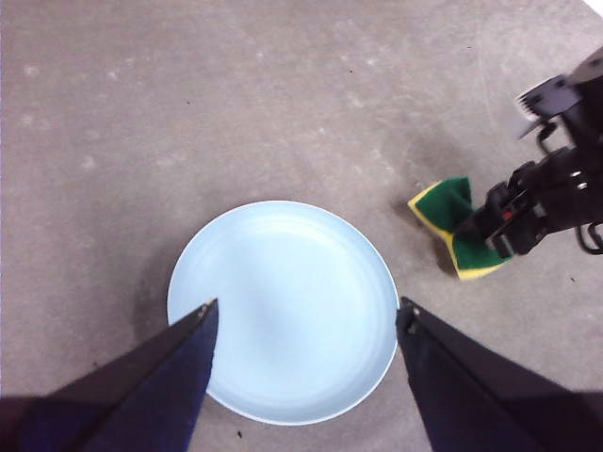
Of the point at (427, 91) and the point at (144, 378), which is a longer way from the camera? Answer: point at (427, 91)
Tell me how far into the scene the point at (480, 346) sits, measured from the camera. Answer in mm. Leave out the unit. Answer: 98
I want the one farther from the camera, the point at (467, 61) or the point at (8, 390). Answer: point at (467, 61)
